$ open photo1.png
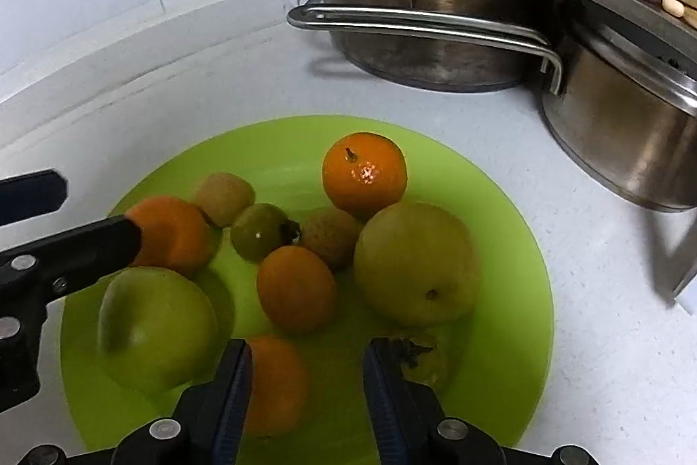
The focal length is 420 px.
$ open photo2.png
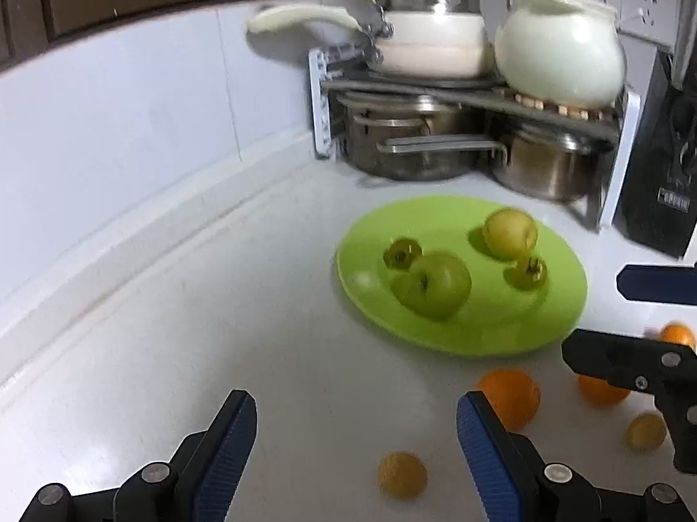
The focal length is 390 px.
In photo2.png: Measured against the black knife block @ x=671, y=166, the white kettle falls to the left in the image.
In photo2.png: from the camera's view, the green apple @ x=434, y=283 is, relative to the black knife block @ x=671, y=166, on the left.
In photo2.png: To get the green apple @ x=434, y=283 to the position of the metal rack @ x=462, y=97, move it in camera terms 6.2 cm to the right, 20.9 cm up and 10.8 cm forward.
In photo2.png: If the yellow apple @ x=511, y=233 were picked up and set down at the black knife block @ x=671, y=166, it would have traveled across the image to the right.
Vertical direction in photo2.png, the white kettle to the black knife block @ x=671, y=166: down.
